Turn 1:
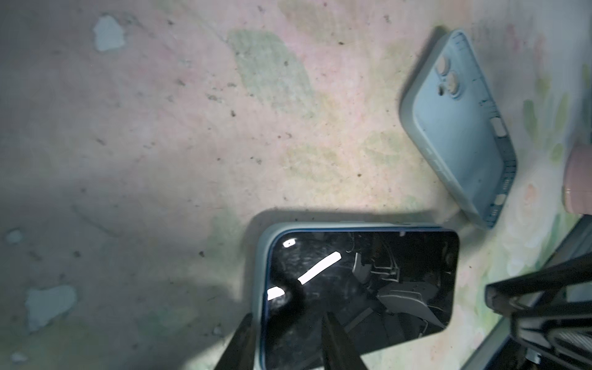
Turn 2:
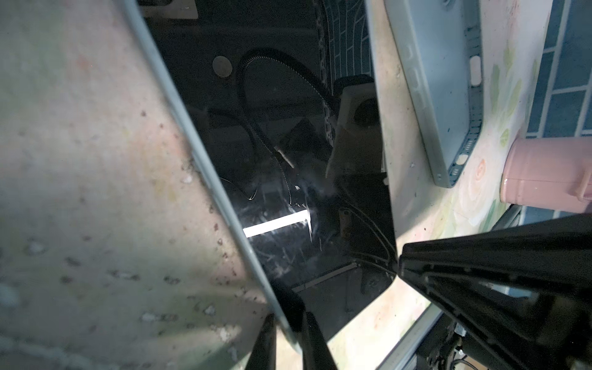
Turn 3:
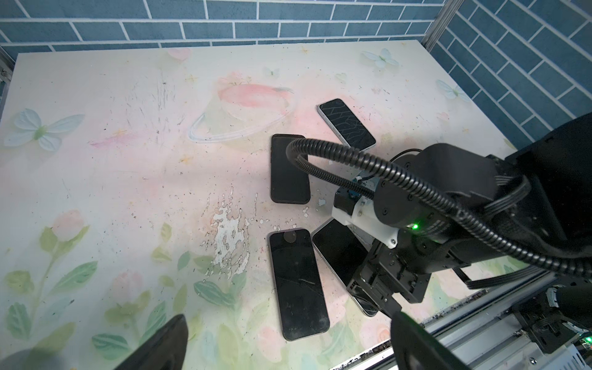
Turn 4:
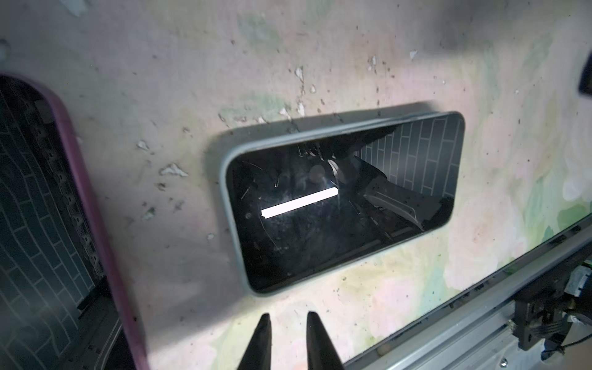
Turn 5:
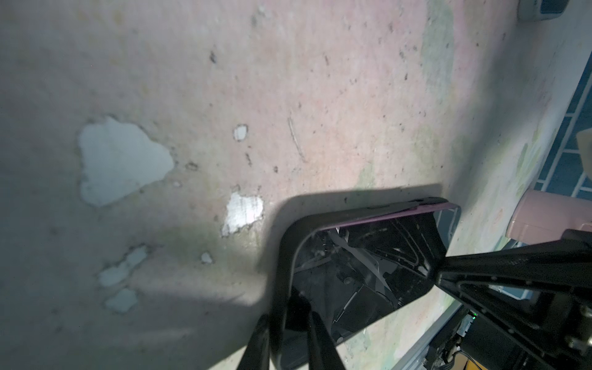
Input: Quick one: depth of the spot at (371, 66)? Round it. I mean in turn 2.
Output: 4 inches
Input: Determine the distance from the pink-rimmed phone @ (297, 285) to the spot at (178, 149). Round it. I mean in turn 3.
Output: 13 inches
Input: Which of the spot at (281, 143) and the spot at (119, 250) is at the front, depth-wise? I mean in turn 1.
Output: The spot at (119, 250)
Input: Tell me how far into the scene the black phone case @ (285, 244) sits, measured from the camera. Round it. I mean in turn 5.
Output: 3 inches
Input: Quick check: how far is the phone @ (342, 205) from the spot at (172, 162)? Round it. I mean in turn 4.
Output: 4 inches
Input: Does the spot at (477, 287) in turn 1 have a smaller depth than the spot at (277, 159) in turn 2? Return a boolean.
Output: False
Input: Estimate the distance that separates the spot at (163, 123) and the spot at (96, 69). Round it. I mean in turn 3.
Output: 8 inches
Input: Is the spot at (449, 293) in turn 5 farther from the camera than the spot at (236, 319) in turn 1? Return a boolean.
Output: True
